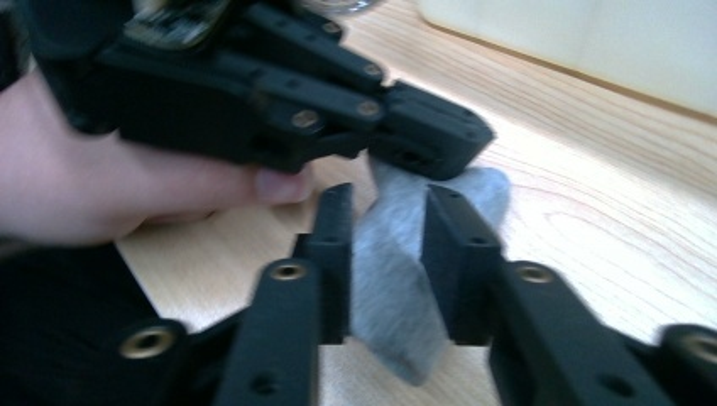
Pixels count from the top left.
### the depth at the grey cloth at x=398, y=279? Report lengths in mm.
94 mm

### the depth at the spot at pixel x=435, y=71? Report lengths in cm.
20.9 cm

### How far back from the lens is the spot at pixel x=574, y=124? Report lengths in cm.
17.2 cm

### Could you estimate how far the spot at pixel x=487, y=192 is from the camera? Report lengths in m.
0.127 m

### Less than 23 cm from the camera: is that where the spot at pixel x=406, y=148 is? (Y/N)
Y

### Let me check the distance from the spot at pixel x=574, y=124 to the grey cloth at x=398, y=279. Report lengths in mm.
133 mm

